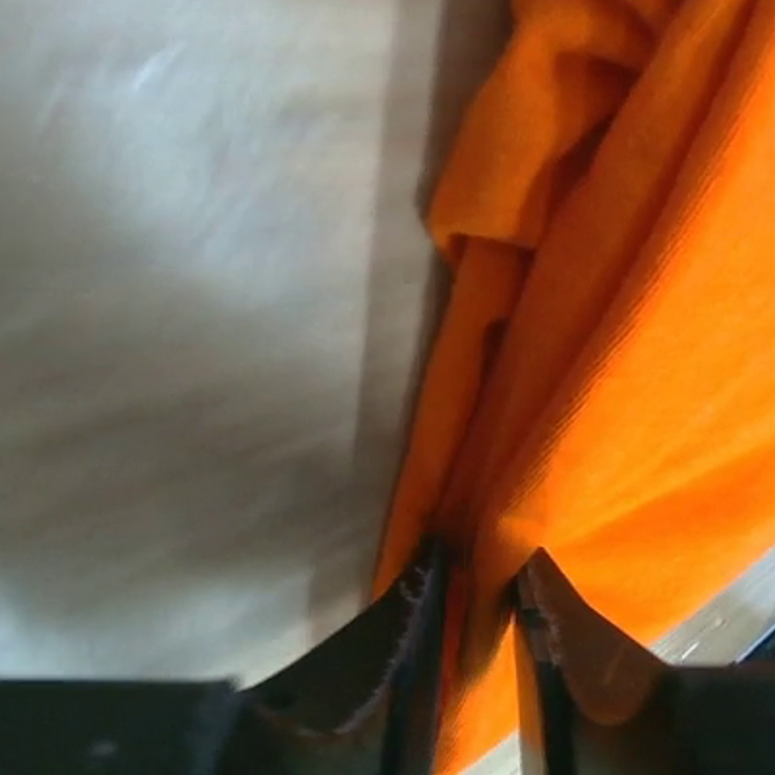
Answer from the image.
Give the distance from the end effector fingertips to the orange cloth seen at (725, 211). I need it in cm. Around 7.6 cm, I'd say.
